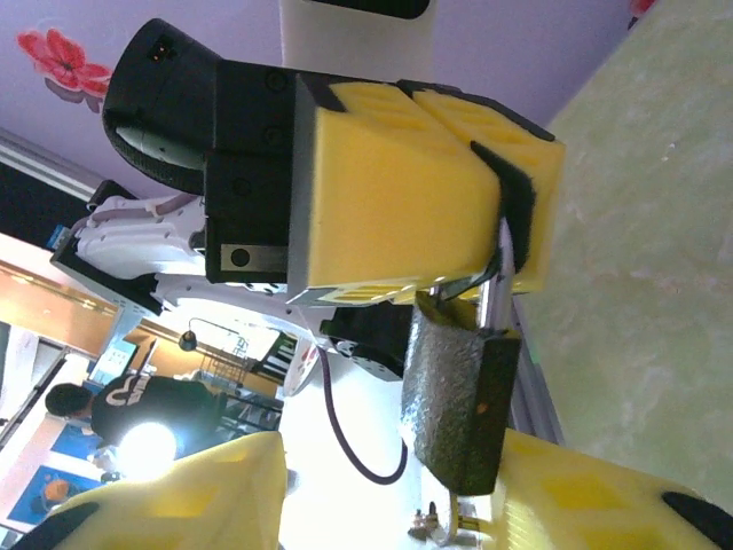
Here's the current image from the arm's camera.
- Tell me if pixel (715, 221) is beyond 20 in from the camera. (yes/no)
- No
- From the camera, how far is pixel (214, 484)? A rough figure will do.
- 0.07 m
